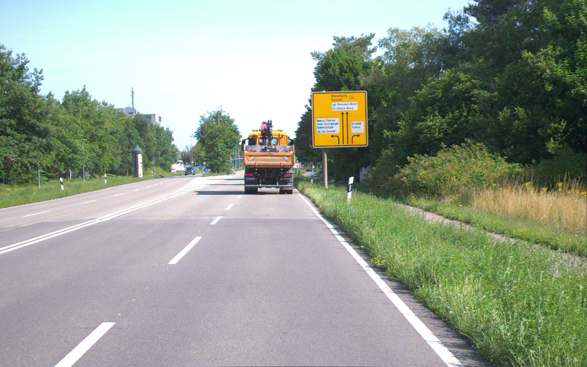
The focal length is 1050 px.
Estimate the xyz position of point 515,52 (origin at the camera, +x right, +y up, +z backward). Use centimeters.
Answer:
(1131, 640, -5298)

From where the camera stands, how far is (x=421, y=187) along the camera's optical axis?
43.3 m

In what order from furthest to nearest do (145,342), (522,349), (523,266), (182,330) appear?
1. (523,266)
2. (182,330)
3. (145,342)
4. (522,349)

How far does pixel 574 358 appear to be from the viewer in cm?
712

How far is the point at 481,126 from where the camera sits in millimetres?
45210

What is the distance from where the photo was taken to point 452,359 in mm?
8410

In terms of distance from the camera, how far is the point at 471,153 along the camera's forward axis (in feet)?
144

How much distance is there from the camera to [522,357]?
7365 millimetres

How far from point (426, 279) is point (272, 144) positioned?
43683mm

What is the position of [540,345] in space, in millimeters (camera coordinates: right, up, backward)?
(1717, -1138, -7230)

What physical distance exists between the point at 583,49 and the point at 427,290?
3474cm

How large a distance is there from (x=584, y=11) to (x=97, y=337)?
38.9 meters

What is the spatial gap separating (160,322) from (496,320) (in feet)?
10.6

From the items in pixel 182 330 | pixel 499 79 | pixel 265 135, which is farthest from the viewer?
pixel 265 135

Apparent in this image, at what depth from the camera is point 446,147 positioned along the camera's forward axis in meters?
49.3

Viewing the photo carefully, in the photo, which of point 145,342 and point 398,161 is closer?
point 145,342

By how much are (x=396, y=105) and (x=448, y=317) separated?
64001 mm

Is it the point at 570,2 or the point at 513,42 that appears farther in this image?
the point at 513,42

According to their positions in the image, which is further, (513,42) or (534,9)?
(534,9)

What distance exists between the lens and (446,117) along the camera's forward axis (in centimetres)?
4938

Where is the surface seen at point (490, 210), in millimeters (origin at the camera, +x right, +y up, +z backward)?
(5208, -798, -27464)

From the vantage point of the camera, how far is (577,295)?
967 centimetres

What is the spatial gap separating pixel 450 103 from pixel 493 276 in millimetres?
39660
